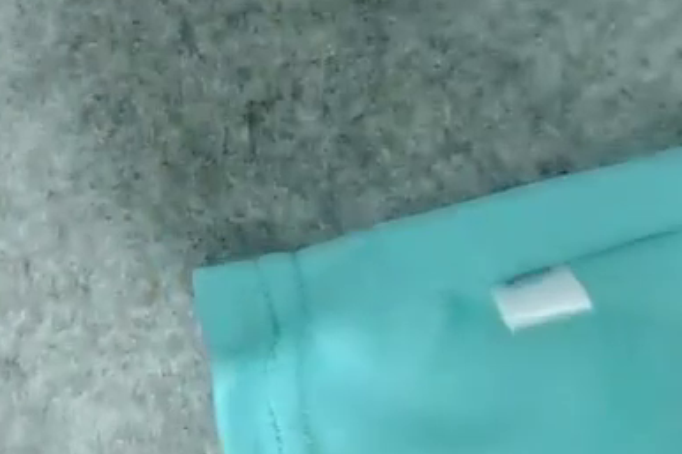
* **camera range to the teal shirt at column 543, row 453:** 14.7 cm.
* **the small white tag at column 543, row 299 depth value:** 14.1 cm.
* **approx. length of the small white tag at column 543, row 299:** 1.5 cm.
